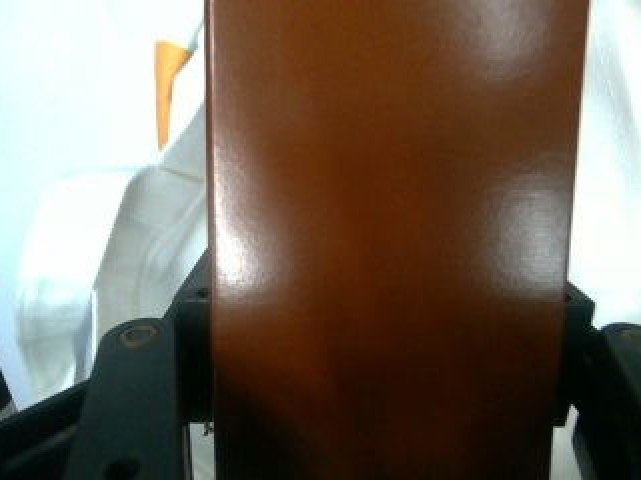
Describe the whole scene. A glossy brown, box-like object is seen up close between the black jaws of a gripper. Behind it is white, fabric-like material on a bright white background, with a small orange piece at the upper left.
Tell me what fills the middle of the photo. It is a smooth, glossy brown object with straight sides, which looks like a box or block.
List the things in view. Glossy brown box-like object, black gripper parts, white fabric-like material, small orange piece
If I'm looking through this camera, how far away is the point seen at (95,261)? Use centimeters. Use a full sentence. The image puts the point seen at (95,261) at a depth of 14.8cm.
